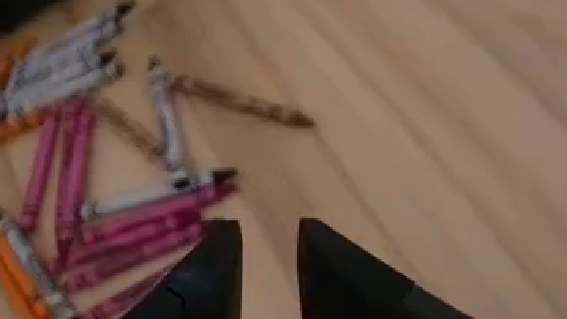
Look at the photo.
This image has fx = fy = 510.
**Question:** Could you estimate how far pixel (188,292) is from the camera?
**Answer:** ~7.1 centimetres.

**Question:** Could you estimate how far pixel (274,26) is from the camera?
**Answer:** ~29.8 centimetres.

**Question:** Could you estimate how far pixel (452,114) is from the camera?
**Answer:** ~26.1 centimetres.

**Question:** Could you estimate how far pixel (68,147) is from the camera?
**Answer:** ~29.0 centimetres.

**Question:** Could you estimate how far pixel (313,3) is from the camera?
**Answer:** ~29.8 centimetres.

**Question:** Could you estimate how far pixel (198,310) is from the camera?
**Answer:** ~6.6 centimetres.

